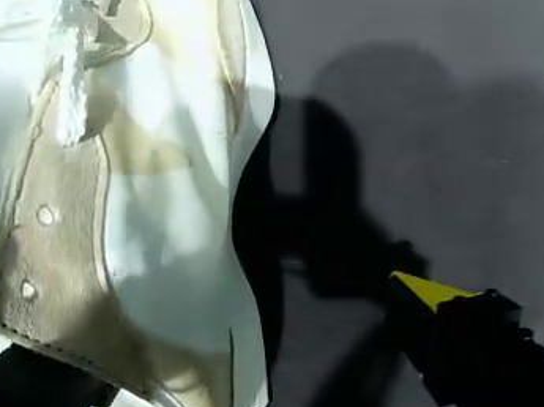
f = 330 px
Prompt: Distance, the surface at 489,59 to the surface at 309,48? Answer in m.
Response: From the surface at 489,59 to the surface at 309,48 it is 0.092 meters.

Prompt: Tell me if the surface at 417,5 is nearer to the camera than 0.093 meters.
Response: no

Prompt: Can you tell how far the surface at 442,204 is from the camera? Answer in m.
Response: The distance between the lens and the surface at 442,204 is 0.141 meters.

